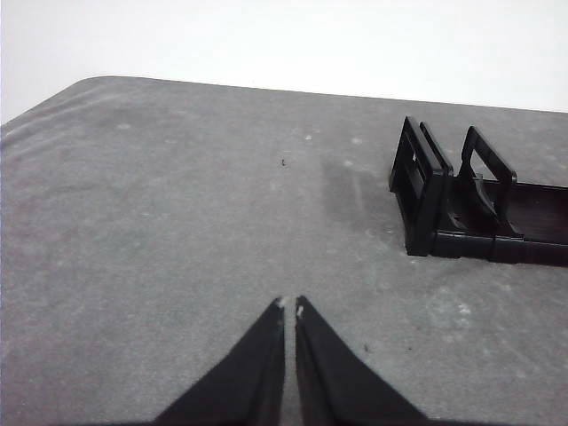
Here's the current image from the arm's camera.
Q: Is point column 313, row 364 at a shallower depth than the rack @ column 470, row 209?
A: Yes.
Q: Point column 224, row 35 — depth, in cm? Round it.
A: I'd estimate 66 cm.
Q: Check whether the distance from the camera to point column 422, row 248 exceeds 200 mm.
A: Yes.
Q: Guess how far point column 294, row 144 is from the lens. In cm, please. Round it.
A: I'd say 51 cm.
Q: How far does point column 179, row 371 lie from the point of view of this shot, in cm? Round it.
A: It's roughly 23 cm from the lens.
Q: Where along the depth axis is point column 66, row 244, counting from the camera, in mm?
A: The camera is 316 mm from point column 66, row 244.
